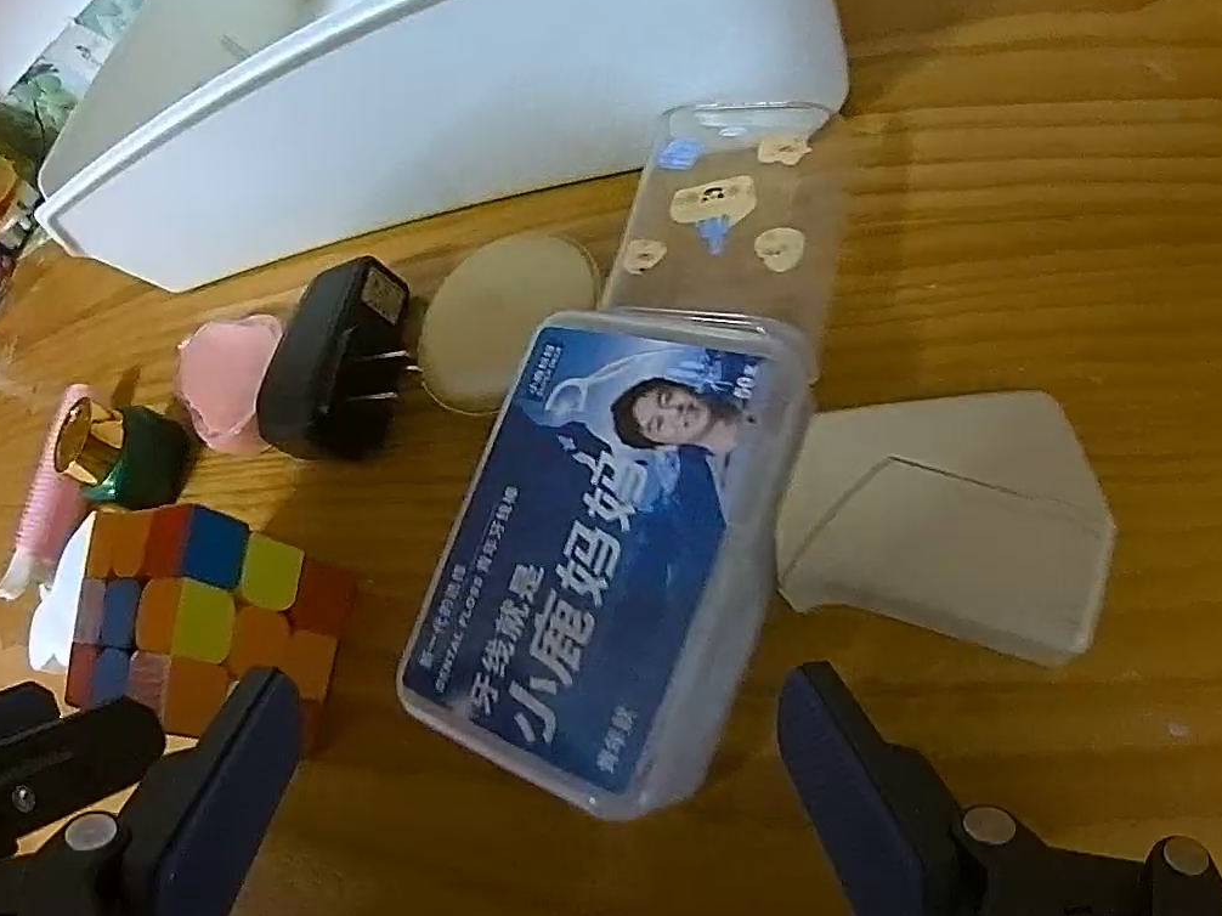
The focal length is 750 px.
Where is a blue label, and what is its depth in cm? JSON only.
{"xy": [611, 553], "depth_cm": 12.9}
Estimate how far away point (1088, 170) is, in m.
0.135
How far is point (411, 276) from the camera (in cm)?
23.0
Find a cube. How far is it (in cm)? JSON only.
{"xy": [204, 608], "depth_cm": 15.9}
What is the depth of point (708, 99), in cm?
16.1
